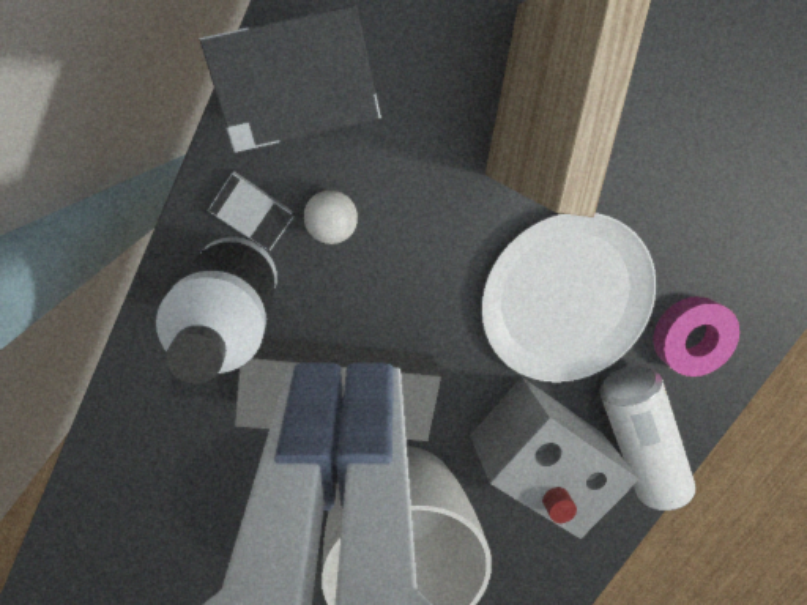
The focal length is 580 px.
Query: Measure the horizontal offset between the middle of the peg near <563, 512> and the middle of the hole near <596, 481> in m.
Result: about 0.037 m
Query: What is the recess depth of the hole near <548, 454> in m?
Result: about 0.022 m
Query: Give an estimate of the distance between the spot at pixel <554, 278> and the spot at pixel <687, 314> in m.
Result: about 0.123 m
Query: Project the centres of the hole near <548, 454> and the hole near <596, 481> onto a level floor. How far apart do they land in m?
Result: about 0.054 m
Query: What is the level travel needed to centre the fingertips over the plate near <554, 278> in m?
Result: about 0.226 m
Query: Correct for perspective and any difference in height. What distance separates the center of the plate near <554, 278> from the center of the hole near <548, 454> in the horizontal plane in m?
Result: about 0.114 m
